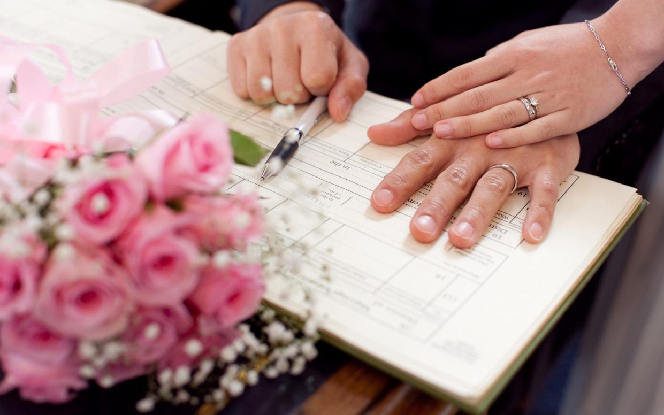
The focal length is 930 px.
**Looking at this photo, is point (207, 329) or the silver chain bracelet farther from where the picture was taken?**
silver chain bracelet

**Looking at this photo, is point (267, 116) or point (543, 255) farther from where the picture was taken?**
point (267, 116)

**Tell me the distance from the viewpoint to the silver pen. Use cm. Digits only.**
66.0

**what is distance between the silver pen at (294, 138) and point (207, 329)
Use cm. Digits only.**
20.7

